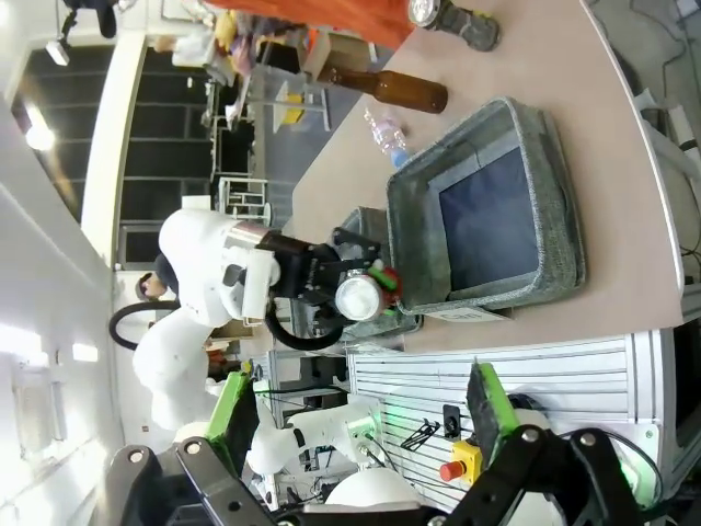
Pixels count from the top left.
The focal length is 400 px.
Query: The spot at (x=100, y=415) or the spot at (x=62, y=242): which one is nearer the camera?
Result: The spot at (x=62, y=242).
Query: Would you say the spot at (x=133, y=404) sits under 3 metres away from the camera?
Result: No.
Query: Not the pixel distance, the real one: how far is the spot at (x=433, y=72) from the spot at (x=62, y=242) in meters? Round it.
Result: 4.0 metres.
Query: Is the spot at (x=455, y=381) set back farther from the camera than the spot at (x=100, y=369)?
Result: No.
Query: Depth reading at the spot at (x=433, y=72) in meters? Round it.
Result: 0.6 metres.
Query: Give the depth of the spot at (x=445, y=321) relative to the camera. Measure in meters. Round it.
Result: 0.6 metres.
